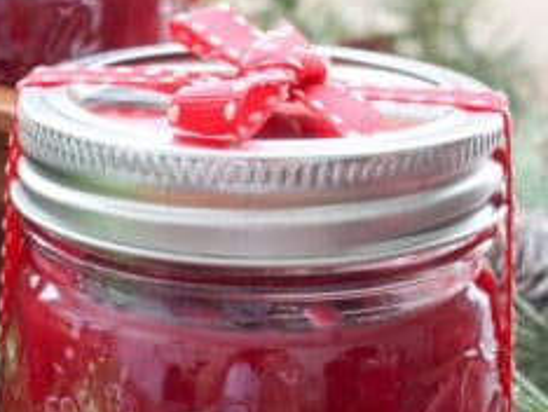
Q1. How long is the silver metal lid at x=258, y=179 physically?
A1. 70 millimetres

